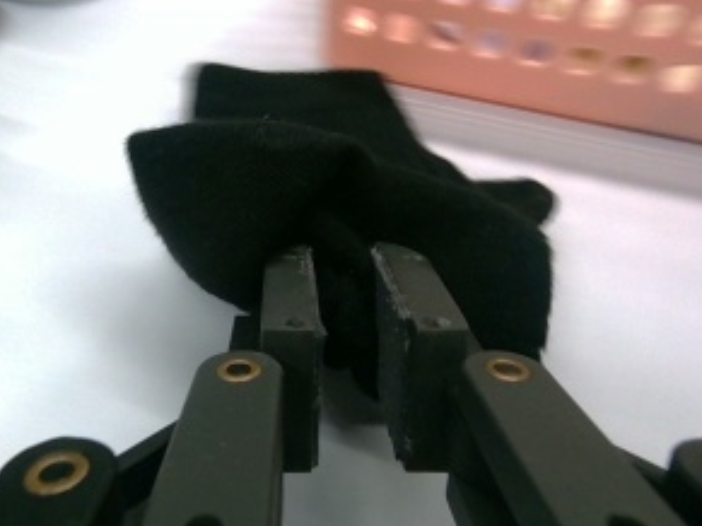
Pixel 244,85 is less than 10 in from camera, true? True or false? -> True.
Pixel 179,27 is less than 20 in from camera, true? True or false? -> True.
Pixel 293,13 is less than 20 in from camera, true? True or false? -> True.
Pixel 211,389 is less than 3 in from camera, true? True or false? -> True.
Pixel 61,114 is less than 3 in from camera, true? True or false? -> False.
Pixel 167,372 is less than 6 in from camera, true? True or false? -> True.
